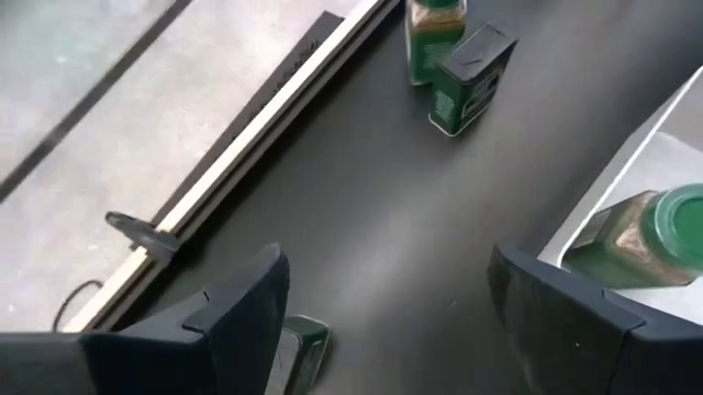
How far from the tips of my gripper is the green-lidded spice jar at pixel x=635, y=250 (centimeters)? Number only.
16.5
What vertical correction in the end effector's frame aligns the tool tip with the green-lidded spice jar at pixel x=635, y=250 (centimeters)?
3.6 down
